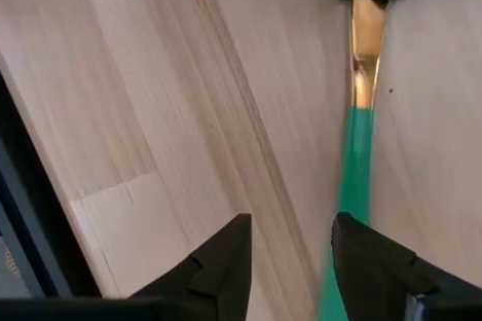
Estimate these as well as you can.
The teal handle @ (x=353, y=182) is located three centimetres from the end effector's fingertips.
